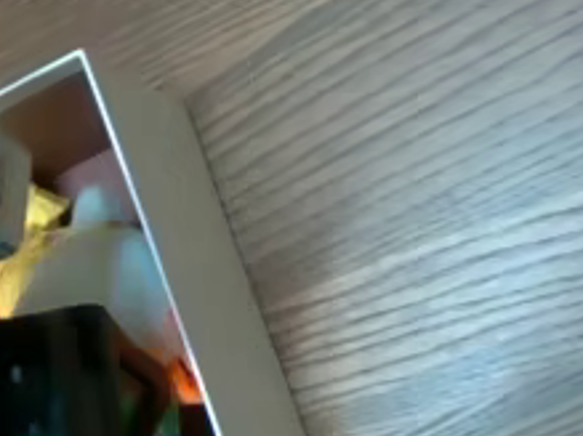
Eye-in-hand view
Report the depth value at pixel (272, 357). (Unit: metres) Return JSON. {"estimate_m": 0.390}
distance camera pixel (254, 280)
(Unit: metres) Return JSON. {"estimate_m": 0.402}
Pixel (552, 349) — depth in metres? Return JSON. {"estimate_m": 0.356}
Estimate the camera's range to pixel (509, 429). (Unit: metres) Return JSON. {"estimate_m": 0.357}
